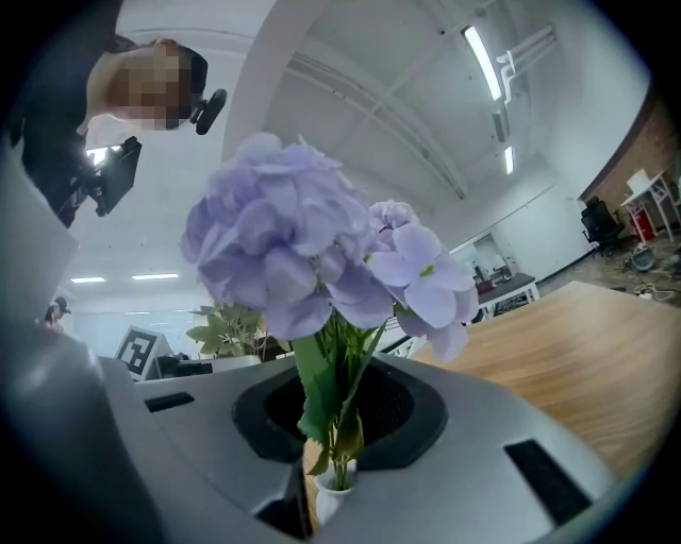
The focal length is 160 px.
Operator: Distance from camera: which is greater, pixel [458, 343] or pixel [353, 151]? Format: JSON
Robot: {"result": "pixel [353, 151]"}
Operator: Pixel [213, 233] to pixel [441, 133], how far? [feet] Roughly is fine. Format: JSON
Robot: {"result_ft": 11}
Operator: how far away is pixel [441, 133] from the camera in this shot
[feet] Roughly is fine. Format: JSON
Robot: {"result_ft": 6}
